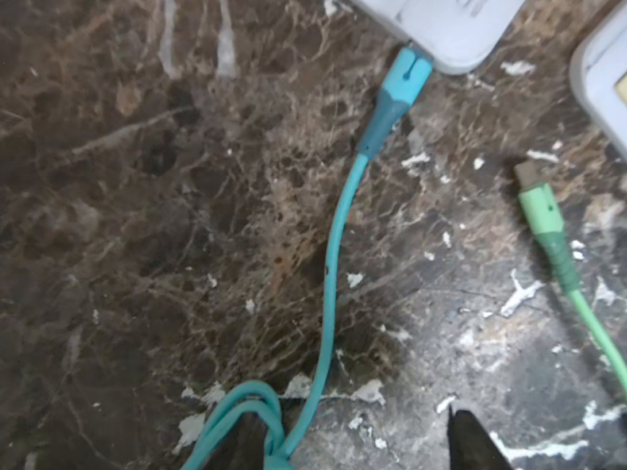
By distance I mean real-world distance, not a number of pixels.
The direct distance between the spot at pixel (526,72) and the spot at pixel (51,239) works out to 0.154 m.
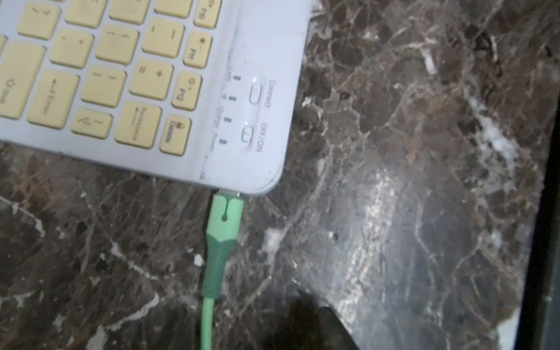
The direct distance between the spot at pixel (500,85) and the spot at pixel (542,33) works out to 0.032 m.
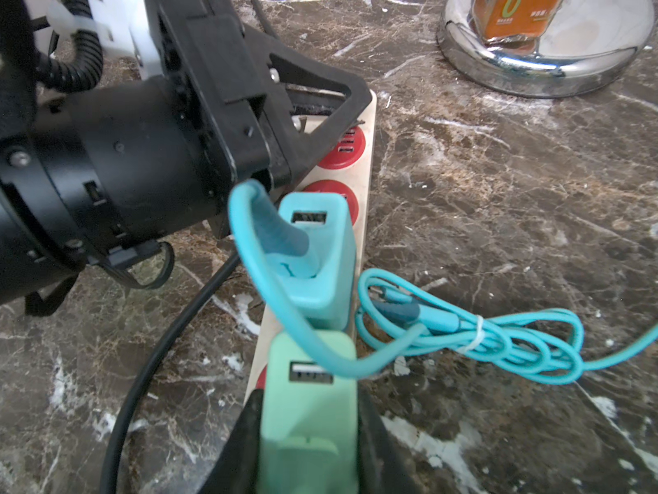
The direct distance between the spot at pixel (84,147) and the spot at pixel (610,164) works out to 0.282 m.
